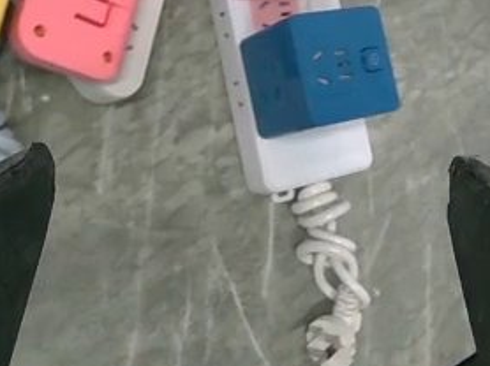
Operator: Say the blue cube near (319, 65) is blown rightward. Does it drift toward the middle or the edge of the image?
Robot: The edge.
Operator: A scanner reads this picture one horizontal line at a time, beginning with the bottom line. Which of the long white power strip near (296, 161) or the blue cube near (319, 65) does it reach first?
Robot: The long white power strip.
